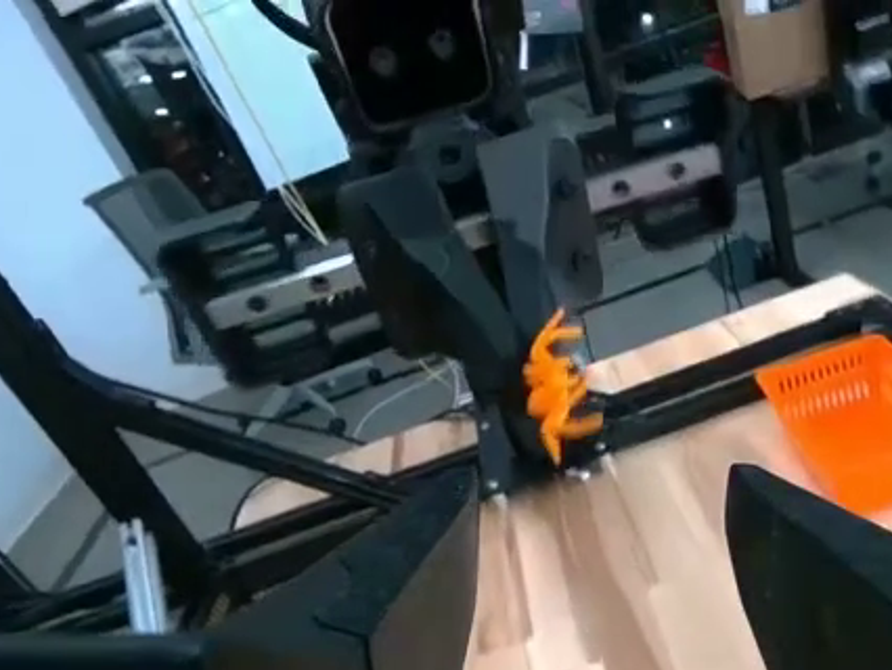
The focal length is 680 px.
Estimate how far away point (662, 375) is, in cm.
71.0
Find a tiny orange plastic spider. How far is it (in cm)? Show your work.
Location: (558, 384)
Edges: (530, 393), (585, 380)
Apparent span = √((585 - 530)² + (393 - 380)²) = 57 px
Real span ≈ 1.3 cm
Depth = focal length × real span / apparent span = 680 × 1.3 / 57 = 15.5 cm
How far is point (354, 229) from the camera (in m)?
0.194
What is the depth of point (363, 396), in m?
2.961
